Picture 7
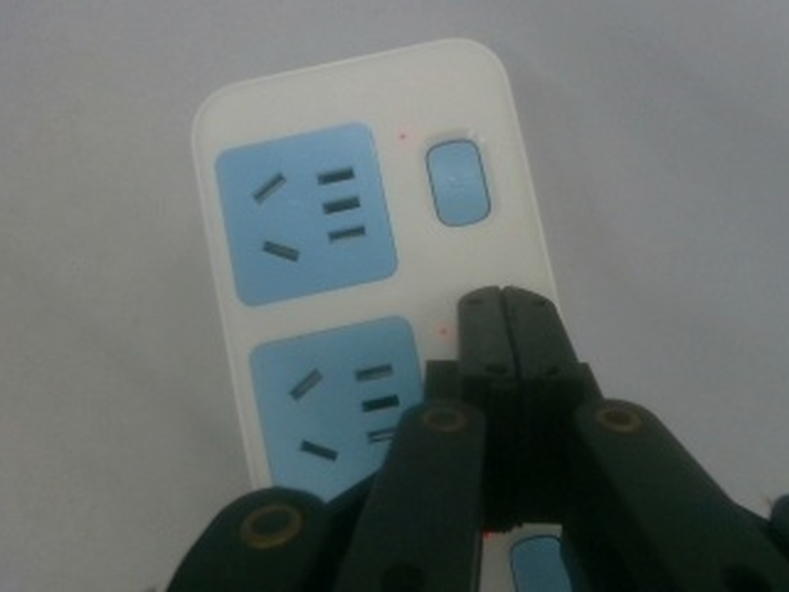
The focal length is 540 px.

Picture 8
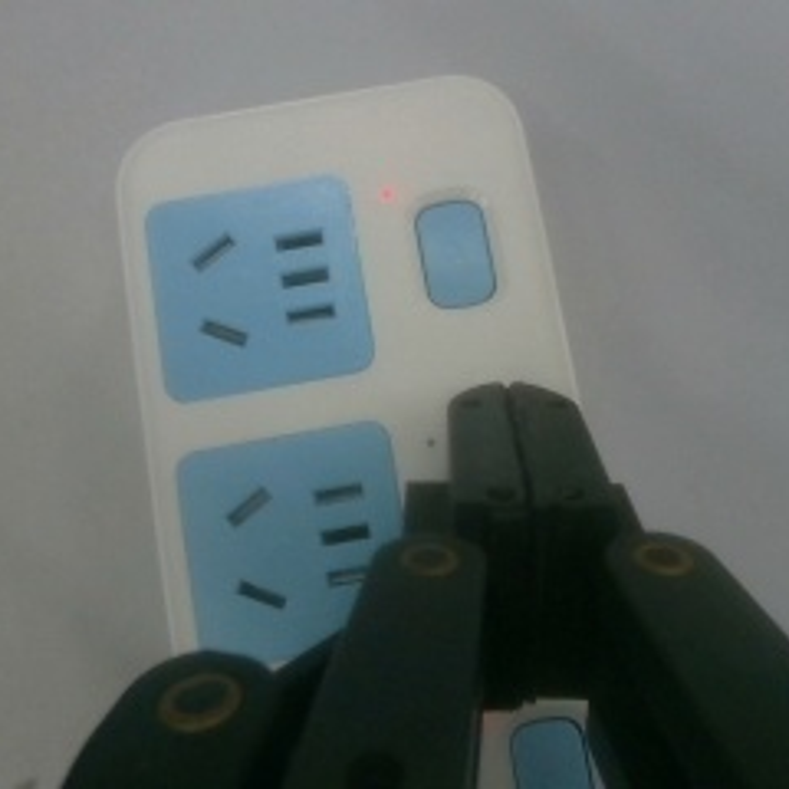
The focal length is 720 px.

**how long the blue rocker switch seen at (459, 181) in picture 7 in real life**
Roughly 0.018 m at its longest.

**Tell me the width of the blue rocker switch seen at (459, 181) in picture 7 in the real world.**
Just about 0.011 m.

